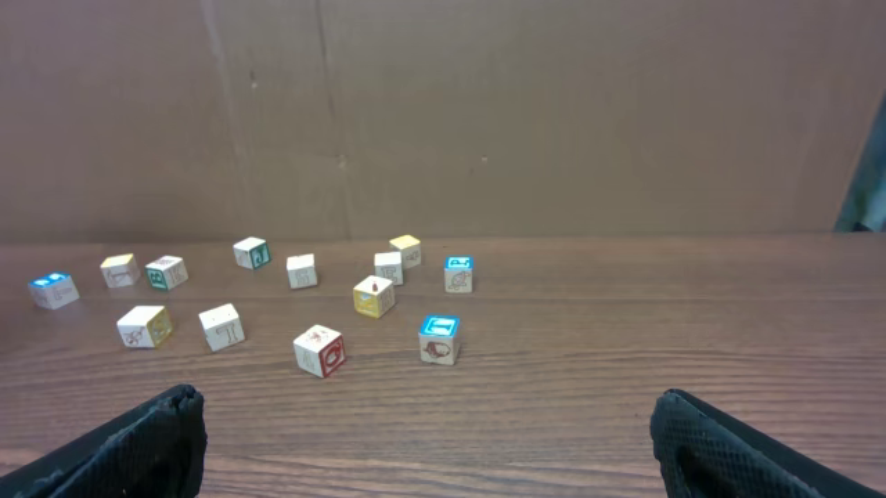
### How far does the hand have to reach forward to get level with the pale cube at (219, 320)? Round it.
Roughly 28 centimetres ahead of the tips.

### Forward distance along the tool axis, fingertips to the bee cube at (438, 334)? Round it.
25 centimetres forward.

### Where is the wooden cube at (319, 346) left-right relative to the gripper fingers, and how far? Round it.
It's 10 centimetres left.

